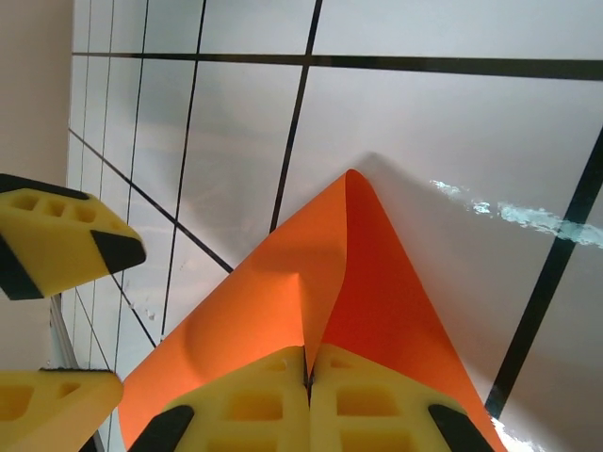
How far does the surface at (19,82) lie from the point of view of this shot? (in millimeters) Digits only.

551

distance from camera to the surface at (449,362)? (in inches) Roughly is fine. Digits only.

4

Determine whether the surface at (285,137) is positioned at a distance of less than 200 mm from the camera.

yes

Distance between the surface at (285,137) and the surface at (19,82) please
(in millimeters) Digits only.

605

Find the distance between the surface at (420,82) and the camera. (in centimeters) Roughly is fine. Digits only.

10

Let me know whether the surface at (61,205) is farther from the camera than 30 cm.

no

